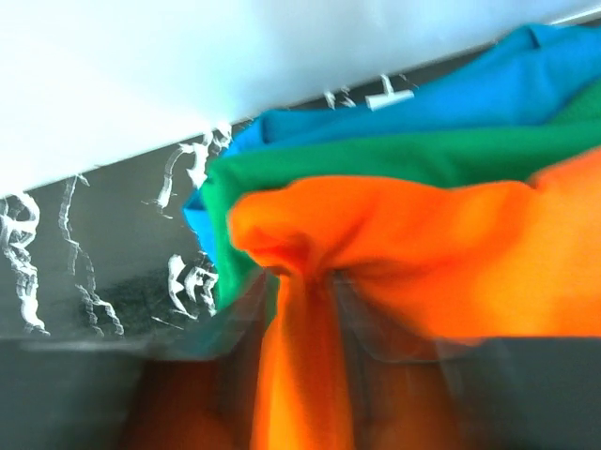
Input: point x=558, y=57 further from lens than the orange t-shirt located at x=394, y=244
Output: yes
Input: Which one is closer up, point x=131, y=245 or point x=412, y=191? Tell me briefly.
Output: Point x=412, y=191.
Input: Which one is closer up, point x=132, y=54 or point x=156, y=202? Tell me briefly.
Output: Point x=132, y=54, by the look of it.
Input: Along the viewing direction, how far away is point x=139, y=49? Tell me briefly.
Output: Depth: 13.8 centimeters.
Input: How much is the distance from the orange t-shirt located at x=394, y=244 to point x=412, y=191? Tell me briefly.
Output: Estimated: 2.2 centimeters.
